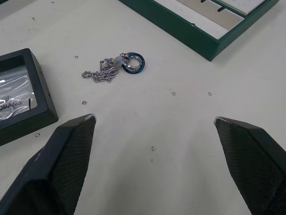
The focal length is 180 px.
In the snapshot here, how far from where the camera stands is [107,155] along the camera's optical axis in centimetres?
12.4

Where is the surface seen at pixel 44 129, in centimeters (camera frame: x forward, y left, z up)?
(13.3, 7.5, -1.7)

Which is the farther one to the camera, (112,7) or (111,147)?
(112,7)

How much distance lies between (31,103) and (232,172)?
0.485ft

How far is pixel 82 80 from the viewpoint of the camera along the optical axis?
0.512ft

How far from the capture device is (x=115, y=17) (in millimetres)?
203

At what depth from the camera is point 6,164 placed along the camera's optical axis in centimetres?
12.0

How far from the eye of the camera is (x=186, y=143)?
12.9 cm

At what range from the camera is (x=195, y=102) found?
0.487 ft

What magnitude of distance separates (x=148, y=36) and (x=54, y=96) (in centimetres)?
11.3

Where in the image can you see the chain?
(115, 68)

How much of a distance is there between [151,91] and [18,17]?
17.6 centimetres

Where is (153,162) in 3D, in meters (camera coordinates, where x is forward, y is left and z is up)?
(0.123, -0.008, -0.039)

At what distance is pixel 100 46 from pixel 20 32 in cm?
8.9

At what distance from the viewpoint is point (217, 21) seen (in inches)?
7.69

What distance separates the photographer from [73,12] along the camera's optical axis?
0.204 meters

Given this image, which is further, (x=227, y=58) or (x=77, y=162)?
(x=227, y=58)

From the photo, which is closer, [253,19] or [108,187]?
[108,187]
